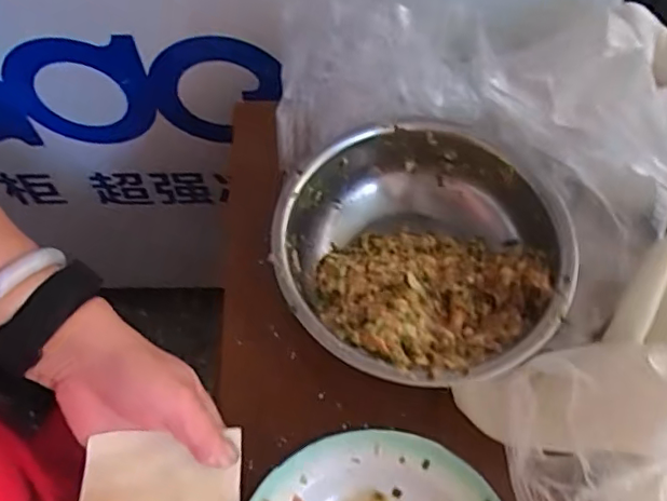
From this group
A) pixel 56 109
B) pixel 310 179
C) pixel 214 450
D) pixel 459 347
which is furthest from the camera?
pixel 56 109

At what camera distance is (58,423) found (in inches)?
15.01

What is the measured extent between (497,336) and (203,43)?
0.368m

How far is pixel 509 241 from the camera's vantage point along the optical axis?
1.521 feet

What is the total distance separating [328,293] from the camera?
1.458ft

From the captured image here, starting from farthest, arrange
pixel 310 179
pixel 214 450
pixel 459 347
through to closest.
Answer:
pixel 310 179, pixel 459 347, pixel 214 450

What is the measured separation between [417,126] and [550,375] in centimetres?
20.3

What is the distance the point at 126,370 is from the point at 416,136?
26.7 cm

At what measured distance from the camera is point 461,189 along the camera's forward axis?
18.59 inches

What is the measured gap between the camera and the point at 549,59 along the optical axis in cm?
38.0

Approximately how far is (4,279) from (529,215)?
350 millimetres

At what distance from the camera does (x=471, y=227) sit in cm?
47.0

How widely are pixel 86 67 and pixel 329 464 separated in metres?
0.438

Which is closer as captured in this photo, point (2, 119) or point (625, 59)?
point (625, 59)

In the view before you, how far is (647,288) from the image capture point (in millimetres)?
413

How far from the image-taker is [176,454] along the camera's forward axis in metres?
0.360

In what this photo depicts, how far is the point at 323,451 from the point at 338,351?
0.064 meters

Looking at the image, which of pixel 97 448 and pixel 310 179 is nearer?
pixel 97 448

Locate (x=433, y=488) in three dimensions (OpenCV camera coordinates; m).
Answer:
(0.062, 0.149, 0.375)

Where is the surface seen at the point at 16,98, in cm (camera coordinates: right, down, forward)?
(-32.6, -15.6, 62.2)

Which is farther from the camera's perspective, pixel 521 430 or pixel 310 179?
pixel 310 179

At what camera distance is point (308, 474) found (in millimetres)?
372

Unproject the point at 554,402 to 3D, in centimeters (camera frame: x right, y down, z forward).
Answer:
(13.6, 9.3, 37.0)
